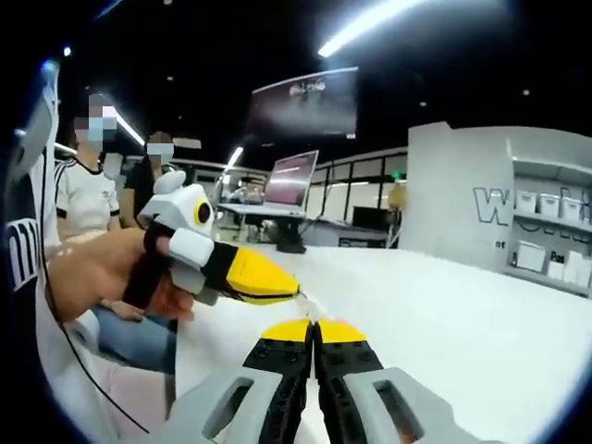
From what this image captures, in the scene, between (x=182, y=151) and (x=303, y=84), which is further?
(x=182, y=151)

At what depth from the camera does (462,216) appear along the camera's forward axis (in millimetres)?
2045

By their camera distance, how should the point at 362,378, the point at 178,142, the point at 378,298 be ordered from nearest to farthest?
the point at 362,378 → the point at 378,298 → the point at 178,142

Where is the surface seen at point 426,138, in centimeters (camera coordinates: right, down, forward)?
(191.2, -148.1, 245.7)

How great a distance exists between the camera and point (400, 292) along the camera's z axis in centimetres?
37.1

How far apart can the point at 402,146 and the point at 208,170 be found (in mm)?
4892

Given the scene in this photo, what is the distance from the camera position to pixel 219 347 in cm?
15.1

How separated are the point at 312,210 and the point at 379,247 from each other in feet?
9.968

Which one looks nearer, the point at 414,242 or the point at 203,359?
the point at 203,359

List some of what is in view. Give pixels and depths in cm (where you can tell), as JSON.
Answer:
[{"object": "white table", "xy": [462, 314], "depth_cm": 25.3}, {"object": "laptop", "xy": [289, 180], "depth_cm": 81.5}, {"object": "clear bag", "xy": [308, 304]}]

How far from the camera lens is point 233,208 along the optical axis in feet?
2.046

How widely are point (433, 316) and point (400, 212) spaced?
2.679 m

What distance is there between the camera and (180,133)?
3.487 m

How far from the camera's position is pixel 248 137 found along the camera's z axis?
0.876 metres

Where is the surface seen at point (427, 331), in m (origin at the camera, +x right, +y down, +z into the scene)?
(0.171, 0.144, 0.212)

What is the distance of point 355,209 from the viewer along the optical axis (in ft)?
13.420

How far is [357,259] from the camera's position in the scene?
686 millimetres

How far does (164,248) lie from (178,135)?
16.777ft
